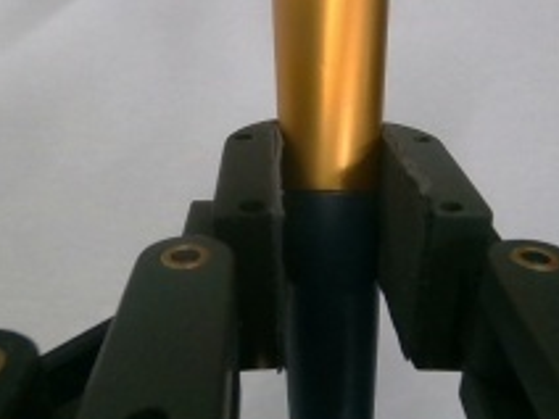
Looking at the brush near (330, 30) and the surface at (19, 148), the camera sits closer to the brush near (330, 30).
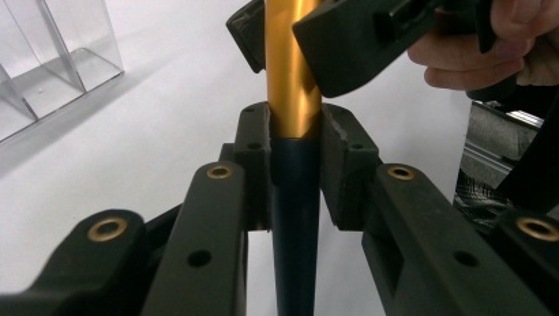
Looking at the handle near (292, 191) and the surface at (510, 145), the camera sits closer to the handle near (292, 191).
